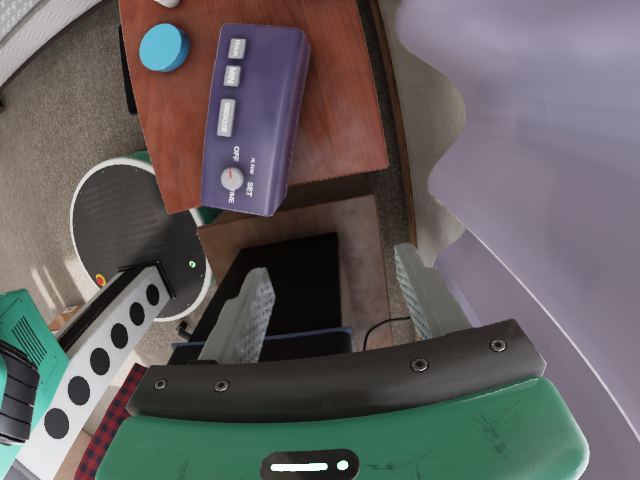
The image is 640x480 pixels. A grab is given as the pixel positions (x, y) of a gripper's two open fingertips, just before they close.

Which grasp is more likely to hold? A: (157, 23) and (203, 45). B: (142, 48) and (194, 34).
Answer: B

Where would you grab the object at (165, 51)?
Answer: [[155, 77], [180, 20]]

